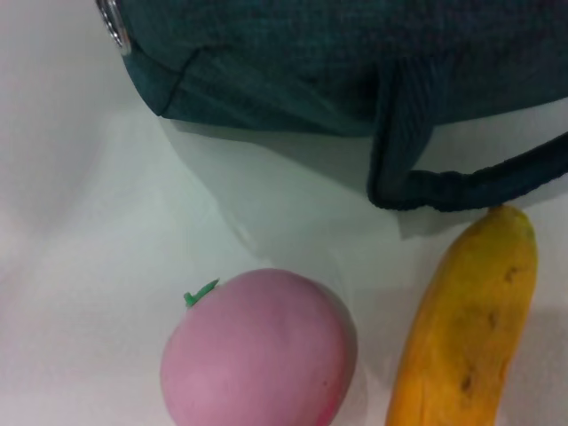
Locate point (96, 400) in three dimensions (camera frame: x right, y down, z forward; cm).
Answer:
(-7.4, 7.1, 20.6)

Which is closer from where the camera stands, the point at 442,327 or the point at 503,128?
the point at 442,327

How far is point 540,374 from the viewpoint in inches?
8.00

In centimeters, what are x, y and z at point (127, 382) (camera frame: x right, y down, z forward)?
(-6.3, 6.4, 20.9)

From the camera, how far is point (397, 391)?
0.632 ft

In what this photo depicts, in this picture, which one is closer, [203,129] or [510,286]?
[510,286]

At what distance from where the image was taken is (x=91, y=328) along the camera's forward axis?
0.217m

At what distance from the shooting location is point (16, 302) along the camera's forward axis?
0.221m

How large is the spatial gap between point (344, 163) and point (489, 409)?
115mm

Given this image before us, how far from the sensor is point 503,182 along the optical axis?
0.207 metres

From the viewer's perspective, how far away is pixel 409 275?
220 millimetres

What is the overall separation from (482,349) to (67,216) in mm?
177

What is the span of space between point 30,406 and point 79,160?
0.348 feet

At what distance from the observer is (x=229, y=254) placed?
0.227 metres

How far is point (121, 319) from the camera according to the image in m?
0.218

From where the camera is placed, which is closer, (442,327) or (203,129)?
(442,327)

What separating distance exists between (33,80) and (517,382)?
253 millimetres

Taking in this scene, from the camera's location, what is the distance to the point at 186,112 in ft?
0.683

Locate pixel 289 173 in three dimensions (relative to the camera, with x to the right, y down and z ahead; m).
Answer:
(0.000, -0.019, 0.240)

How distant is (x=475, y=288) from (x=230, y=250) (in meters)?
0.099

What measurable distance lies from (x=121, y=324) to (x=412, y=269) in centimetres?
12.0
